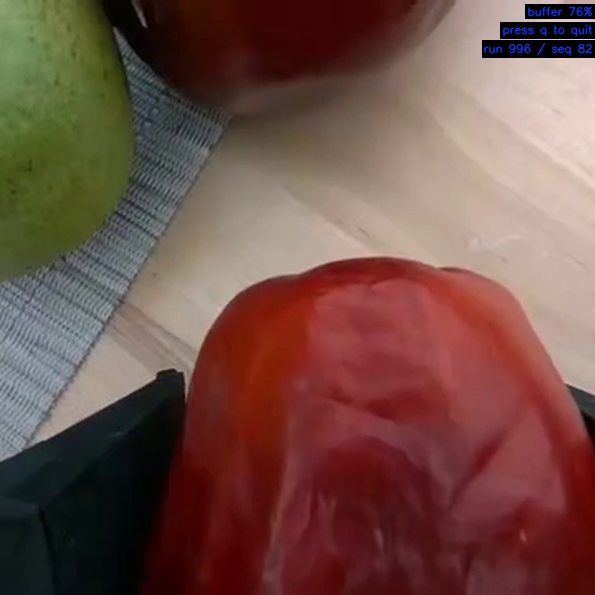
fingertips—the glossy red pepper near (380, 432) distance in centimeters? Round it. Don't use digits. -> four centimetres
